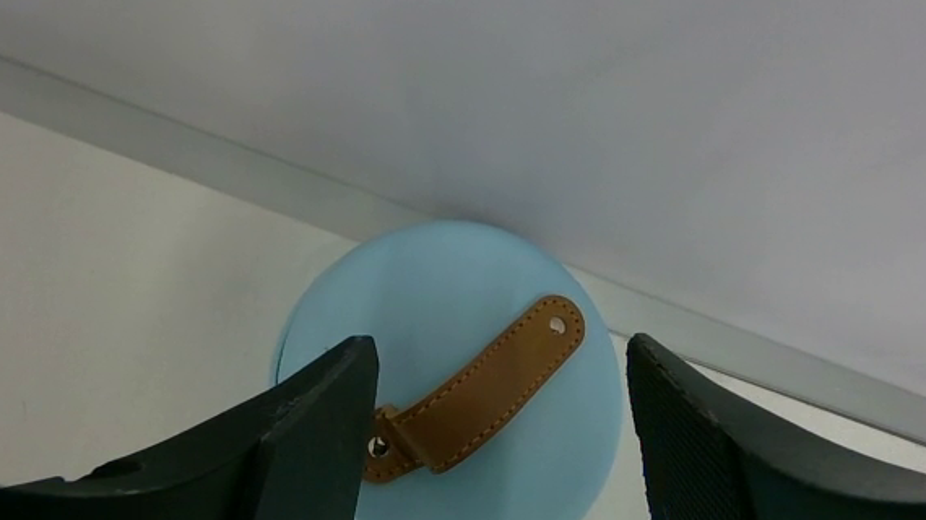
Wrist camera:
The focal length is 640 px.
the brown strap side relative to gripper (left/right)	left
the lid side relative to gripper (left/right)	left
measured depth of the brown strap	167 mm
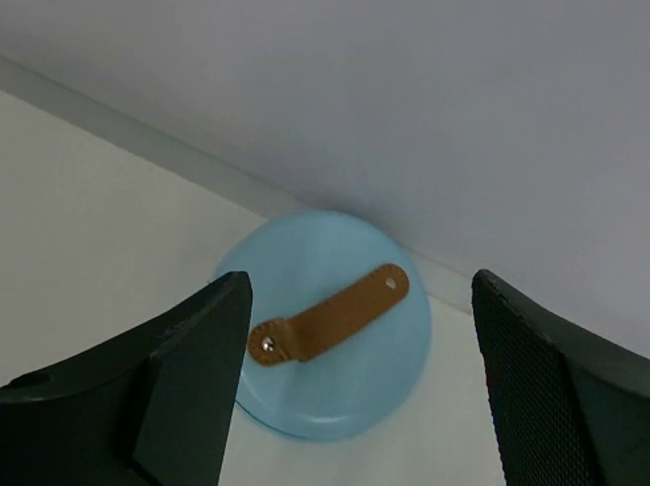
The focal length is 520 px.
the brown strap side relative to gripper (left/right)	left
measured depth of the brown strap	218 mm
